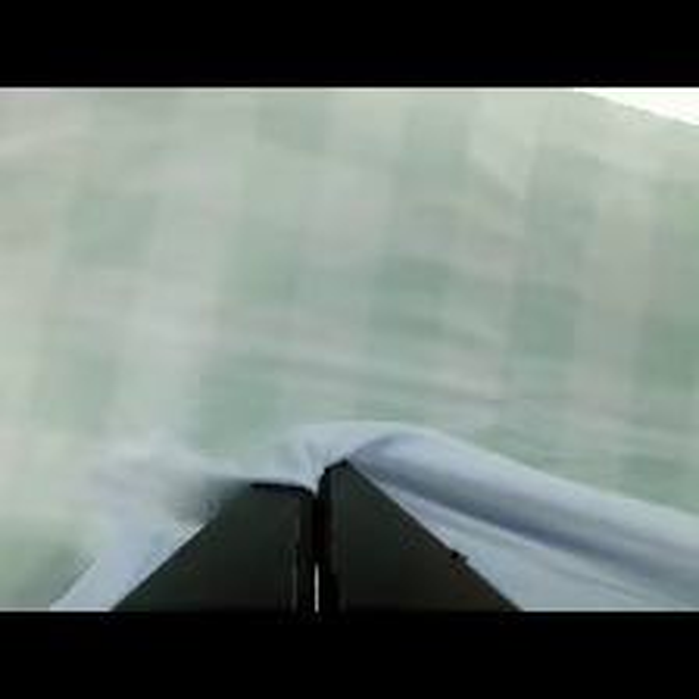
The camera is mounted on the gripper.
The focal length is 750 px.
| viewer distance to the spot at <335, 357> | 15.2 inches |
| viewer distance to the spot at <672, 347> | 16.7 inches |
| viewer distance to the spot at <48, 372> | 14.0 inches |
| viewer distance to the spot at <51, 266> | 14.2 inches |
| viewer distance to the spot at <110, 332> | 14.3 inches |
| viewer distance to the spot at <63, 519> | 13.8 inches |
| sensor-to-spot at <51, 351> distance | 14.1 inches |
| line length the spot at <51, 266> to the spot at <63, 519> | 4.7 inches |
